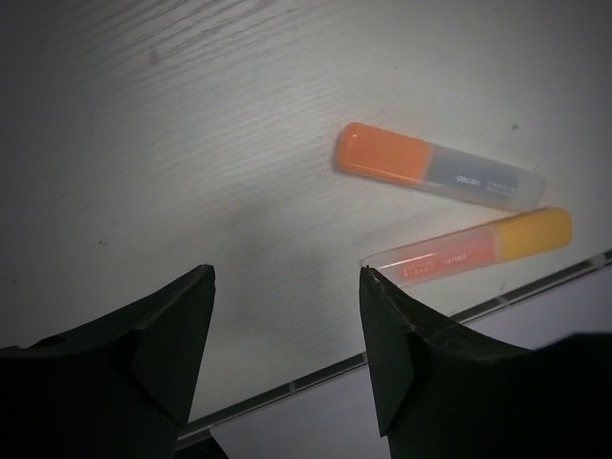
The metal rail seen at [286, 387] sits 13.1 centimetres from the gripper's fingertips.
